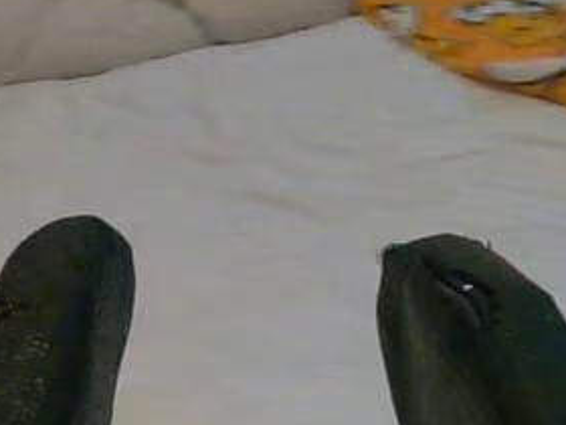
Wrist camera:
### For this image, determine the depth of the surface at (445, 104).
about 91.8 centimeters

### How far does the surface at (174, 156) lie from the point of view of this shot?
about 86.3 centimeters

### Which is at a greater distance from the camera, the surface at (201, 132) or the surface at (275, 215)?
the surface at (201, 132)

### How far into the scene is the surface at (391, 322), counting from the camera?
about 10.3 centimeters

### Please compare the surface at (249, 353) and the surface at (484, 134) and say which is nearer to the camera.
the surface at (249, 353)

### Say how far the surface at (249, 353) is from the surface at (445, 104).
about 47.1 centimeters

